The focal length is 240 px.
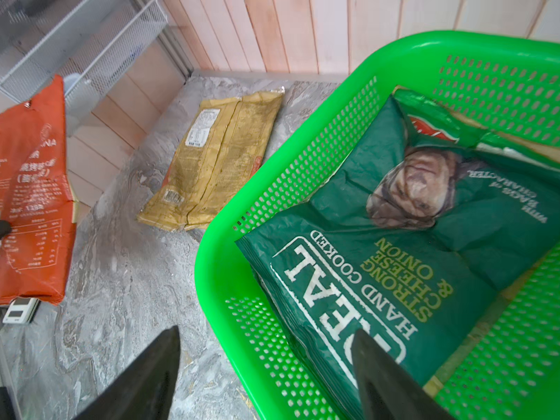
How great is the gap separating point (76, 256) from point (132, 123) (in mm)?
326

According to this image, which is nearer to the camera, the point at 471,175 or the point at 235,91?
the point at 471,175

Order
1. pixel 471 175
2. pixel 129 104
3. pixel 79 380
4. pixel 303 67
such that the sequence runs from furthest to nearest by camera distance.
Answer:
pixel 129 104, pixel 303 67, pixel 79 380, pixel 471 175

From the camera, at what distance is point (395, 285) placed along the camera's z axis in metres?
0.21

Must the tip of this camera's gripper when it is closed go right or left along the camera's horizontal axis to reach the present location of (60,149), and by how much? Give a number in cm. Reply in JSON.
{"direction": "left", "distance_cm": 26.3}

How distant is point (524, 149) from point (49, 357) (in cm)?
70.1

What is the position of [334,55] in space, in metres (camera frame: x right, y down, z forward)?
(0.101, -0.273, 0.448)

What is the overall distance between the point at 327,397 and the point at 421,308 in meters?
0.10

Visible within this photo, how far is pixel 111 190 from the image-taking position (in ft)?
1.74

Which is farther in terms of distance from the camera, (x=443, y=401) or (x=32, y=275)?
(x=32, y=275)

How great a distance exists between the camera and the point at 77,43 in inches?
17.86

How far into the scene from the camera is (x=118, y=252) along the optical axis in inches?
16.81

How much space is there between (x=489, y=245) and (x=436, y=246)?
0.120ft

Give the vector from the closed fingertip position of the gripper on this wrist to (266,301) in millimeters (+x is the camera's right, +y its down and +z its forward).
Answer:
(-11, 48, 174)

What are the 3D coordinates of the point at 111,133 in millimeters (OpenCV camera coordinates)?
(-421, -178, 560)

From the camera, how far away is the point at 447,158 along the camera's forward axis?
237 millimetres

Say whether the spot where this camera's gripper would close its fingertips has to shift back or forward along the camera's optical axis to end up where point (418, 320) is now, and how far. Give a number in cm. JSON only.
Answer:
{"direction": "forward", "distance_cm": 10.4}

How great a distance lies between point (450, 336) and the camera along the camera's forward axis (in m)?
0.20

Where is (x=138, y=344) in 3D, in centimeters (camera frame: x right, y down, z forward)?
(-20.7, 18.3, 33.2)

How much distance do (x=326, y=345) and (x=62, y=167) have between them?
0.35m

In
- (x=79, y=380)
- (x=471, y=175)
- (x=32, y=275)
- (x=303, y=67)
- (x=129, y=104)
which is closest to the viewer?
(x=471, y=175)

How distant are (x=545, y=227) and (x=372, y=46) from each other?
13.58 inches

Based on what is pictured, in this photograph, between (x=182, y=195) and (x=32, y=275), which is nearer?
(x=32, y=275)

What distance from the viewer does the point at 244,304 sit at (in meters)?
0.24

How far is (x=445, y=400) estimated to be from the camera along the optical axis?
0.641 feet

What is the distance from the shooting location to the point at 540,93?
0.760 ft

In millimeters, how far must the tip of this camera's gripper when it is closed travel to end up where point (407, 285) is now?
163
